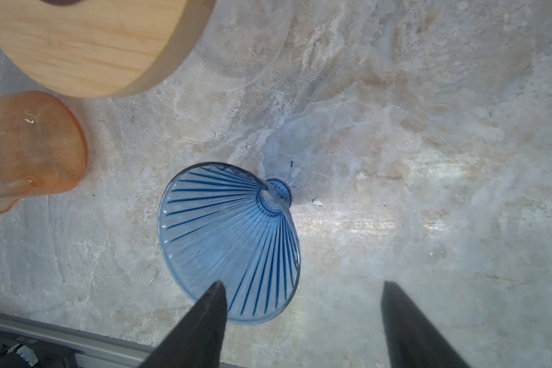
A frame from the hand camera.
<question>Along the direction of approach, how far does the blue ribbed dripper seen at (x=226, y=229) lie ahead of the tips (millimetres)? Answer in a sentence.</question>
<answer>Counting only the direction the gripper points, the blue ribbed dripper seen at (x=226, y=229) is ahead of the jaw tips by 83 millimetres.</answer>
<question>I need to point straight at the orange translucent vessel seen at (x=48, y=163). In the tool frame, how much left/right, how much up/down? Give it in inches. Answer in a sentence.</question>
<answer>Aligning the claw with the orange translucent vessel seen at (x=48, y=163) in gripper coordinates takes 11.1 inches left and 1.7 inches down.</answer>
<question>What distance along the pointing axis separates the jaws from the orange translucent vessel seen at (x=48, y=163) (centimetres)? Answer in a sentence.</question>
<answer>Only counting the approach direction, the orange translucent vessel seen at (x=48, y=163) is forward of the fingertip plane by 18.2 centimetres.</answer>
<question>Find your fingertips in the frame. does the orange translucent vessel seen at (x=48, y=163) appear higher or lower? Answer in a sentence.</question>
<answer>In the frame, the orange translucent vessel seen at (x=48, y=163) appears higher than the fingertips.</answer>
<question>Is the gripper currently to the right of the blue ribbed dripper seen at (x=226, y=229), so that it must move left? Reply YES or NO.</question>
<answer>YES</answer>
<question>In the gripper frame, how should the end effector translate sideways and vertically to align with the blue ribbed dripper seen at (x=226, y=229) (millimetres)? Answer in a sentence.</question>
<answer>The in-plane displacement from the gripper axis to the blue ribbed dripper seen at (x=226, y=229) amounts to 57 millimetres left and 44 millimetres down.</answer>
